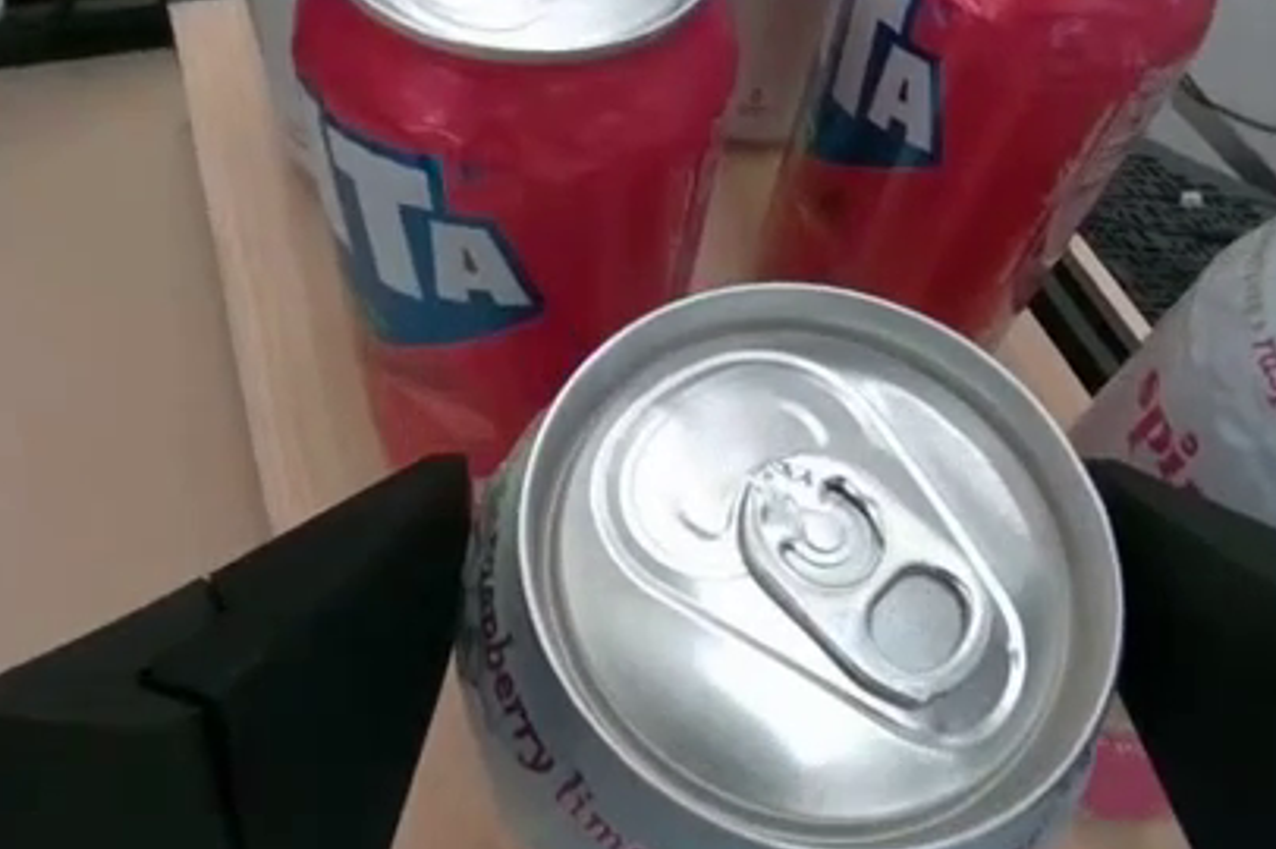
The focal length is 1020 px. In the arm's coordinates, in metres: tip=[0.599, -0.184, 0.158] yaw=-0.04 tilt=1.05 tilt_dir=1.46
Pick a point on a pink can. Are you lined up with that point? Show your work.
Pink can: pixel (784, 605)
Spot straight below the gripper: (782, 502)
Gap right in the picture ≈ -0.004 m
Gap up in the picture ≈ -0.018 m
Picture right, in the arm's axes = (cos(yaw), sin(yaw)) = (cos(-0.04), sin(-0.04)) = (0.999, -0.040)
Picture up, in the arm's axes = (-sin(yaw), cos(yaw)) = (0.040, 0.999)
Move = gap right * picture right + gap up * picture up = -0.004 * (0.999, -0.040) + (-0.018) * (0.040, 0.999) = (-0.005, -0.018) m
Target = tip + move = (0.599, -0.184) + (-0.005, -0.018) = (0.594, -0.202) m
Length of the move = sqrt((-0.005)^2 + (-0.018)^2) = 0.019 m
Lined up (within 0.02 m)? 0.019 < 0.02, so yes
